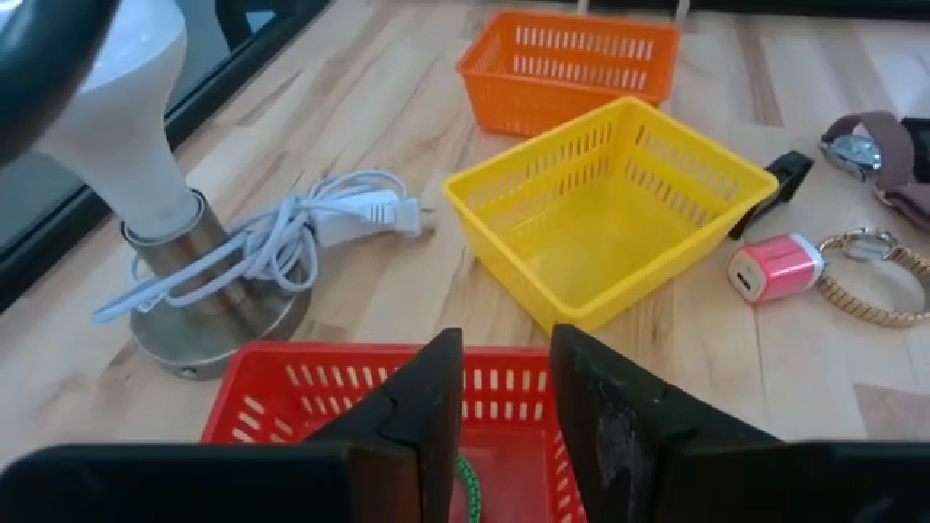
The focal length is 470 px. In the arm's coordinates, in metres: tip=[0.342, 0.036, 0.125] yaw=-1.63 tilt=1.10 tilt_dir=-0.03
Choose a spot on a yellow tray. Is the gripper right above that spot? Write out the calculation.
Yellow tray: at (605, 204)
Spot straight below the gripper: (510, 516)
Offset right in the image ≈ 0.078 m
Offset up in the image ≈ 0.194 m
Image right, in the arm's axes = (cos(yaw), sin(yaw)) = (cos(-1.63), sin(-1.63)) = (-0.059, -0.998)
Image up, in the arm's axes = (-sin(yaw), cos(yaw)) = (0.998, -0.059)
Move = offset right · image right + offset up · image up = 0.078 · (-0.059, -0.998) + 0.194 · (0.998, -0.059) = (0.189, -0.089) m
Target = tip + move = (0.342, 0.036) + (0.189, -0.089) = (0.531, -0.053) m
Length of the move = √(0.189² + (-0.089)²) = 0.209 m
Lined up (within 0.02 m)? 0.209 ≥ 0.02, so no
